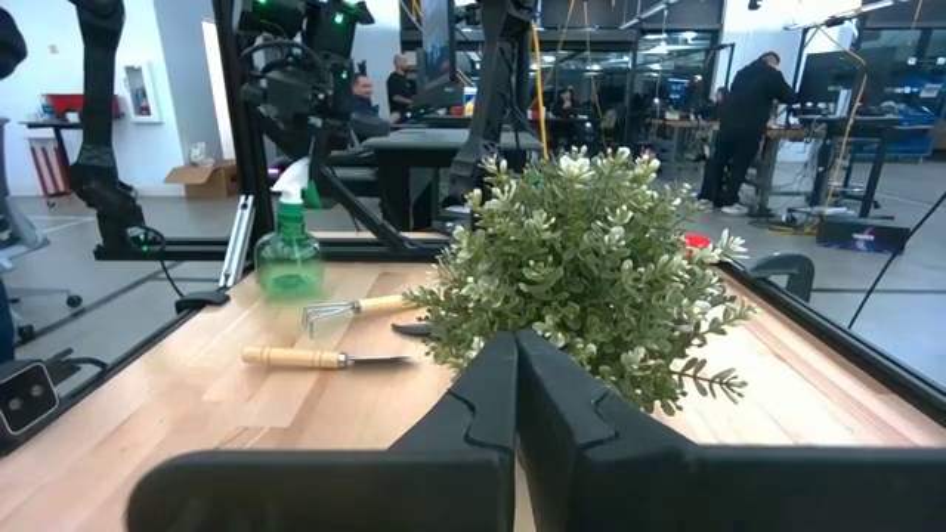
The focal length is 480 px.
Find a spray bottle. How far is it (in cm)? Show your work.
Location: (290, 268)
Endpoints: (277, 180), (293, 298)
Apparent size = √((293 − 277)² + (298 − 180)²) = 119 px
Real size ≈ 15.2 cm
Distance = focal length × real size / apparent size = 480 × 15.2 / 119 = 61.3 cm
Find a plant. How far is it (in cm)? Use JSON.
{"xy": [572, 266], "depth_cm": 24.3}
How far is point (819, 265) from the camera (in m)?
3.348
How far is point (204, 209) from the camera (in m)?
4.862
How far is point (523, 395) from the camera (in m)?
0.087
